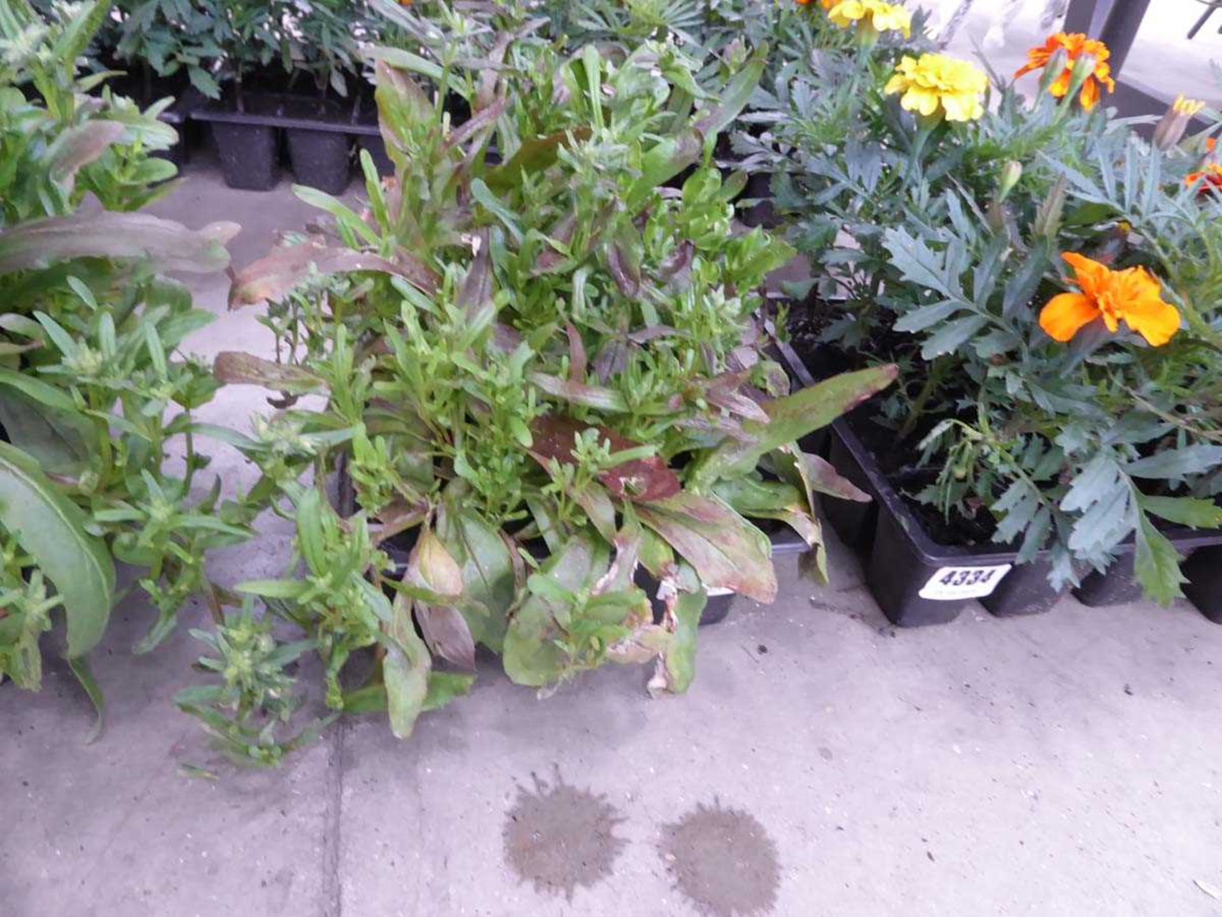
Of the two objects, the orange marigold flower seen at (1110,302) and the wilted leaf seen at (321,262), the larger is the wilted leaf.
The length of the green leaf seen at (792,421) is about 101 millimetres.
Measured in 3D, the distance from the green leaf seen at (792,421) to the orange marigold flower seen at (1110,302) is 140 millimetres.
The wilted leaf seen at (321,262) has a depth from the camera of 510 millimetres.
